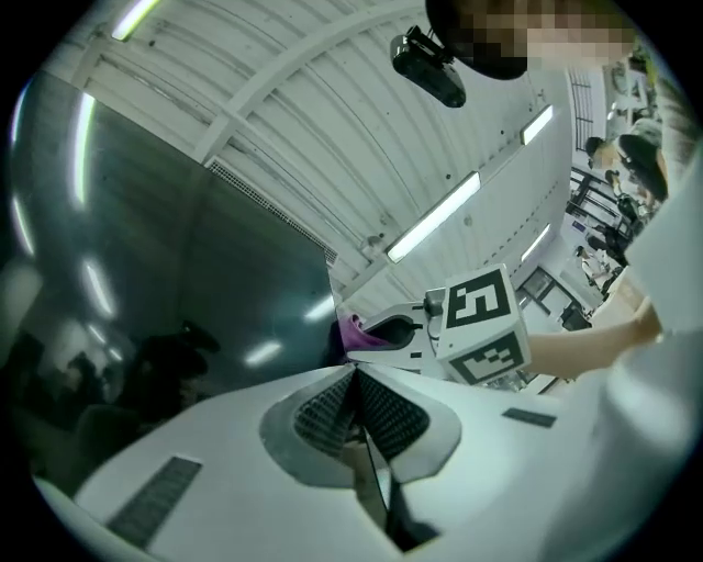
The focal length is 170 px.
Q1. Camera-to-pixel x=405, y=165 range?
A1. approximately 4.3 feet

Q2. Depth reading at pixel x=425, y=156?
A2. approximately 4.2 feet

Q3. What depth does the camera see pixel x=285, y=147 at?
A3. approximately 3.3 feet

